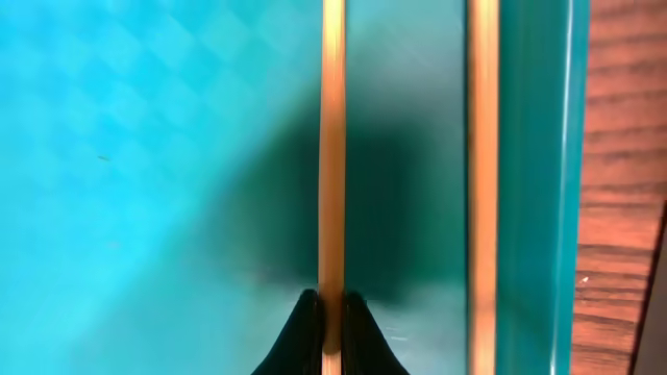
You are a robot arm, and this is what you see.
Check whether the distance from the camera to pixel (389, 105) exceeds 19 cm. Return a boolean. False
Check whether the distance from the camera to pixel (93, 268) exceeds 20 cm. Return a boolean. False
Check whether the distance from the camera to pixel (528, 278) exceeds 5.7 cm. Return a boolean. True
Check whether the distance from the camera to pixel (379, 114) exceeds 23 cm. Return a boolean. False
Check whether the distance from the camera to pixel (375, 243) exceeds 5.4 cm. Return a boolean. True
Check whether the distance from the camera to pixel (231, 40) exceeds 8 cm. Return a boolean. True
